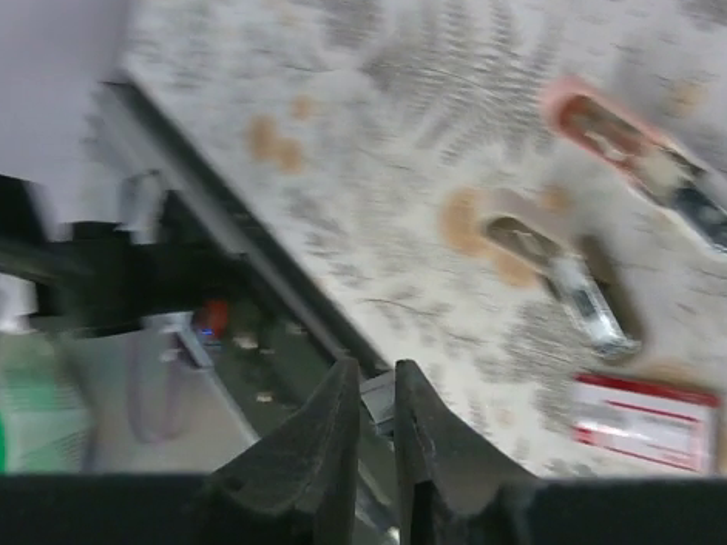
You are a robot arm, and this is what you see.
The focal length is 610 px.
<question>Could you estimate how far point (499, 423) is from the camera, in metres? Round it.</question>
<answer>About 0.35 m.</answer>
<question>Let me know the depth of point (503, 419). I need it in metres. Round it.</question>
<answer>About 0.35 m.</answer>
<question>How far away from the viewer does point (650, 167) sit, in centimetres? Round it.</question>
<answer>About 26 cm.</answer>
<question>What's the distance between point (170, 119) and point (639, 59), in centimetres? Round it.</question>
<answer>About 45 cm.</answer>
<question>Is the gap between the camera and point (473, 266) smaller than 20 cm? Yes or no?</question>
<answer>No.</answer>
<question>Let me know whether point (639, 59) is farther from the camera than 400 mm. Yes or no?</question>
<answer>No.</answer>
